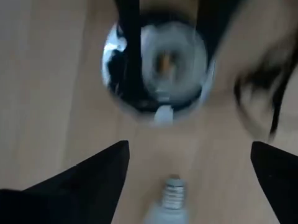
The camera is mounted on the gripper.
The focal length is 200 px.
- How much reach is still needed along the approach axis to get level with the lightbulb @ <170, 198>?
(1) 5 inches
(2) 3 inches
(3) 8 inches
- 2
- wrist view, fingers at the lightbulb @ <170, 198>, up or down?
(1) down
(2) up
- 1
